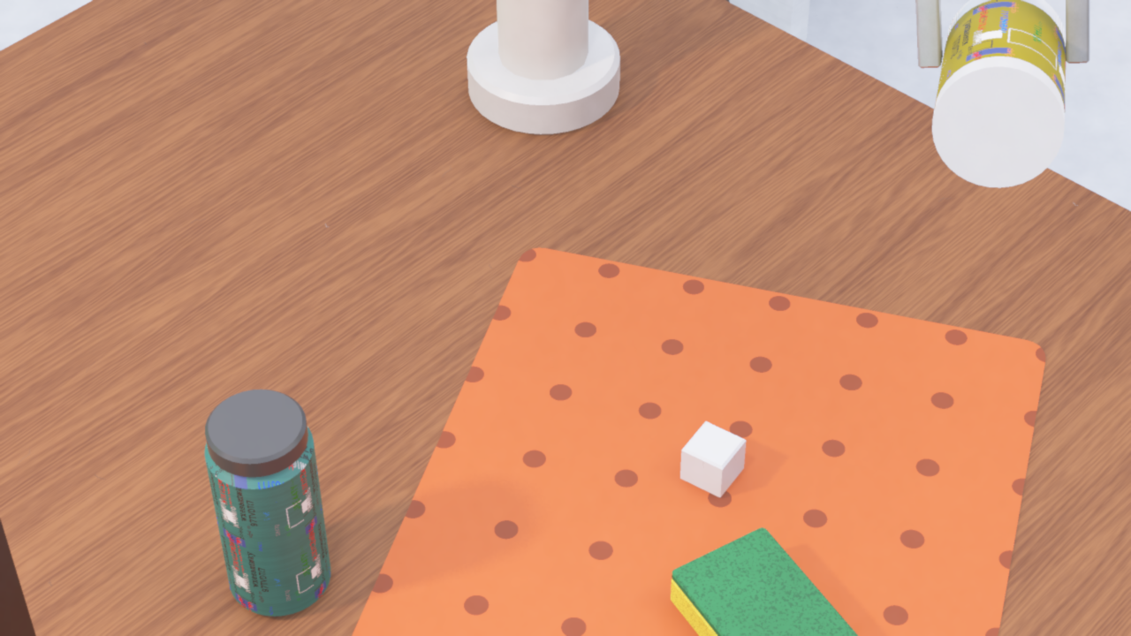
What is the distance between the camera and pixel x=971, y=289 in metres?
around 1.42 meters
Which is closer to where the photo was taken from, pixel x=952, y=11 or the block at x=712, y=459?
the block at x=712, y=459
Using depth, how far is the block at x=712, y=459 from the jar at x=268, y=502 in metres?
around 0.28 meters
